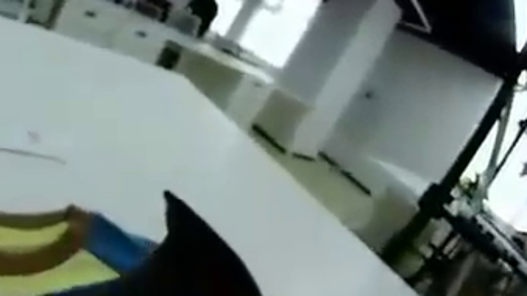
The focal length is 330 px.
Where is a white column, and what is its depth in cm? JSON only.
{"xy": [334, 58], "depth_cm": 410.3}
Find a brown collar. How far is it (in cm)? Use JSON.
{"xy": [13, 260], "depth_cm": 16.1}
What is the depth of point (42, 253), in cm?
18.3
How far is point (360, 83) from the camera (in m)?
4.539
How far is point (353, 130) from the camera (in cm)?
497.6
